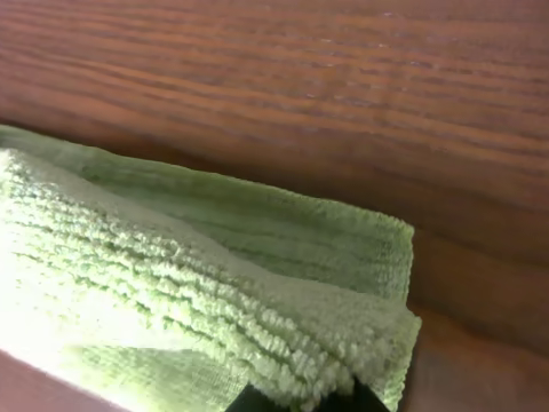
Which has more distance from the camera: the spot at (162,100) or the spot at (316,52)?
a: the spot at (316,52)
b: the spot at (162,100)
b
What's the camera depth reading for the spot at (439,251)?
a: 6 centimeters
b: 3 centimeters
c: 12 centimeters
c
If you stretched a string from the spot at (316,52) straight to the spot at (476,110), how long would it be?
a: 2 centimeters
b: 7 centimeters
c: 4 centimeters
b
